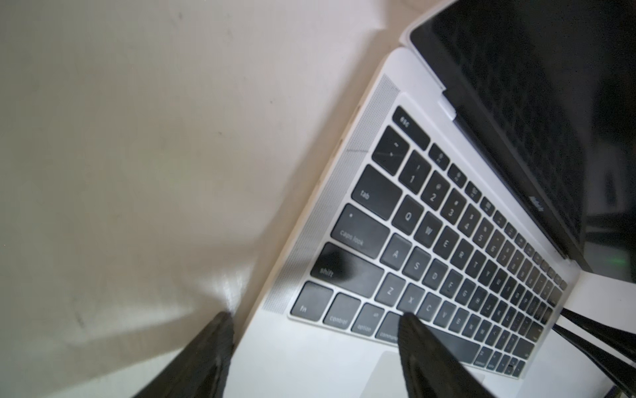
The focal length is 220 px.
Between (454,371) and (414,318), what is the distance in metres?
0.024

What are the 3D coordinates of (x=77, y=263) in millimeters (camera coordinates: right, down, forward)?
(-76, 20, 70)

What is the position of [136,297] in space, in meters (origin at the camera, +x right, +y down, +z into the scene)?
(-0.064, 0.033, 0.079)

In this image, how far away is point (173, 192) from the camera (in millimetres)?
77

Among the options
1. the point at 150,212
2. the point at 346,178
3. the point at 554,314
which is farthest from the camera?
the point at 554,314

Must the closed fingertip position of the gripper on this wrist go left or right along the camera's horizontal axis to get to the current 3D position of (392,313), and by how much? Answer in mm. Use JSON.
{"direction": "right", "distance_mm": 43}

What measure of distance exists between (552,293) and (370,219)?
24.2 centimetres

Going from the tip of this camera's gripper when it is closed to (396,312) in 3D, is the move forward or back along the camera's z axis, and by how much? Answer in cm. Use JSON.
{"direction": "forward", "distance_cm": 3.3}

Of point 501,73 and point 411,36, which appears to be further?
point 501,73

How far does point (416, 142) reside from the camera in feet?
0.353

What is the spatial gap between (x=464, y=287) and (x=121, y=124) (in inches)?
7.77

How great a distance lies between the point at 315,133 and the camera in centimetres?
9.3

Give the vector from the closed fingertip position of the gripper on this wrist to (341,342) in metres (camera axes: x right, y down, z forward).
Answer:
(0.012, 0.021, 0.021)

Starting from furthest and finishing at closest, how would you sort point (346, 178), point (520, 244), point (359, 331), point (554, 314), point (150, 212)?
point (554, 314) > point (520, 244) > point (359, 331) > point (346, 178) > point (150, 212)

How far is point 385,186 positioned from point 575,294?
0.312 metres

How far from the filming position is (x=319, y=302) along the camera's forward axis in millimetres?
105

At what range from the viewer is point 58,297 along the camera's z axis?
0.230 feet

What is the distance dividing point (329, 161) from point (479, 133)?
90 mm

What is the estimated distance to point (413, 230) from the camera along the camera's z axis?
0.392 ft

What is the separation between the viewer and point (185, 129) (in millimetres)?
75

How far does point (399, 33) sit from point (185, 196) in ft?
0.359

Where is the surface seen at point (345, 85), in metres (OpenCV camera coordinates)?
(0.012, -0.044, 0.094)

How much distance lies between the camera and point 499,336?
0.616 ft

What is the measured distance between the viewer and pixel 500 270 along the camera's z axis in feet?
0.543

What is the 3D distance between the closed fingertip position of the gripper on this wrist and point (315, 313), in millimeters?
11

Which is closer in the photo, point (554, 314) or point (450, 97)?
point (450, 97)
